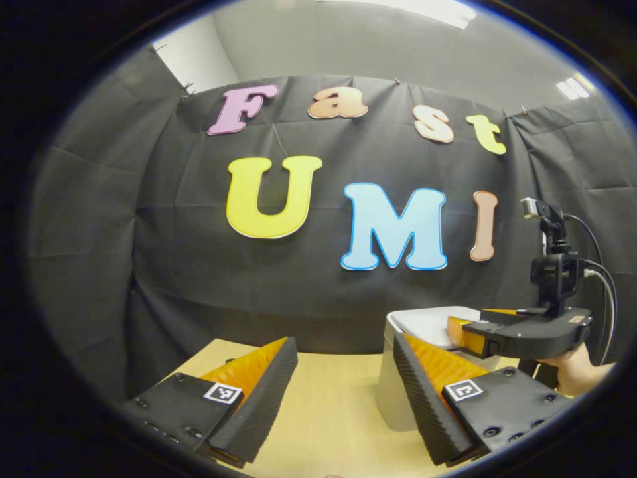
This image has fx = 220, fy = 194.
Q1. How far into the scene is the point at 330,336, counting from the camera?
Options: 0.33 m | 0.73 m
A1. 0.73 m

Q2. So how far away from us is the point at 283,278 in this picture?
Options: 1.50 m | 1.07 m | 0.76 m
A2. 0.76 m

Q3. The point at 260,326 is how far from the camera?
Options: 0.37 m | 0.76 m | 0.18 m | 1.58 m
A3. 0.76 m

Q4. Estimate how far from the lens the point at 505,203 is.
Options: 4.16 m | 0.72 m | 2.32 m | 1.29 m
A4. 0.72 m

Q5. What's the depth of the point at 350,224 in this frame?
Options: 0.42 m | 0.76 m | 0.13 m | 0.23 m
A5. 0.76 m

